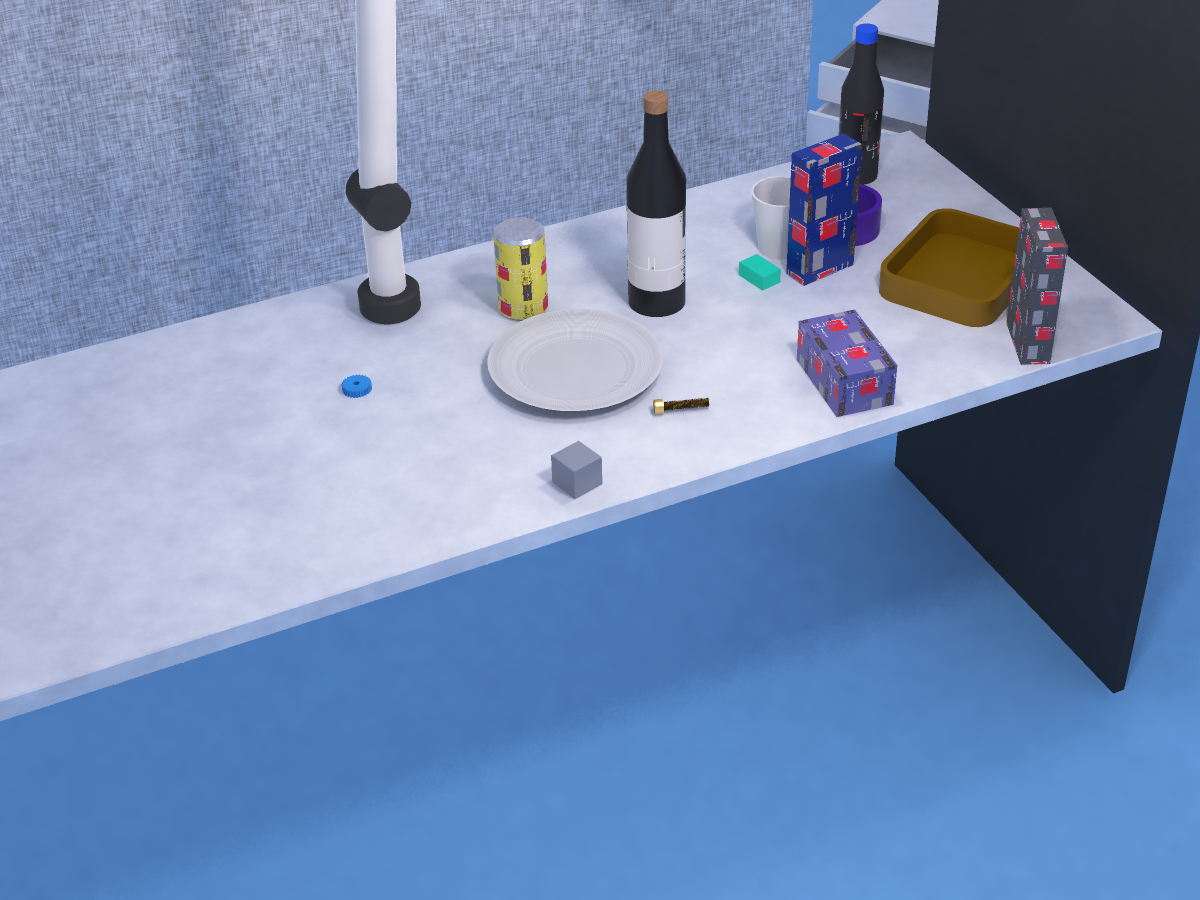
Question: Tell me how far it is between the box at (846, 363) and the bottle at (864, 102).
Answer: 0.53 m

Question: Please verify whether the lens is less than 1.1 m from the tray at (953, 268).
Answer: no

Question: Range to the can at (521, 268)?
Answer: 2.39 m

